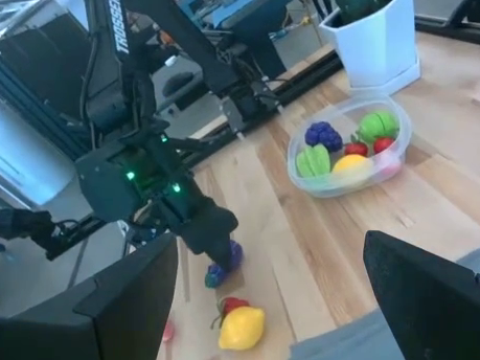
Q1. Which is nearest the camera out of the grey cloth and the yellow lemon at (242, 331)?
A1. the grey cloth

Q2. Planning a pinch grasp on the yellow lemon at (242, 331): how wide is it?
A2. 4.7 centimeters

